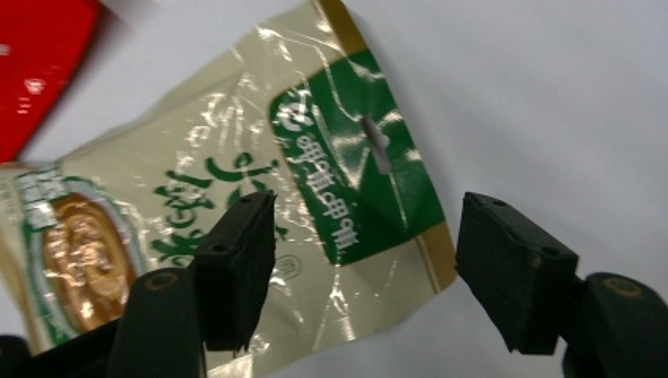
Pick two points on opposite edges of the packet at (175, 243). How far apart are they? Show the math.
Real span ≈ 17.1 cm
Endpoints: (26, 312), (408, 136)
Span in pixels = √((408 - 26)² + (312 - 136)²) = 421 px
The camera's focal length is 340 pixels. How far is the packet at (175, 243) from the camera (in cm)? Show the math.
Distance from the camera = focal length × real span / span in pixels = 340 × 17.1 / 421 = 13.8 cm
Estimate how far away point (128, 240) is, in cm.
13.3
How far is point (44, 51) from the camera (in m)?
0.160
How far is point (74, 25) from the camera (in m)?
0.155
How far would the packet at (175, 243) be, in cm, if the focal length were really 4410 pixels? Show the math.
Distance from the camera = focal length × real span / span in pixels = 4410 × 17.1 / 421 = 179.1 cm
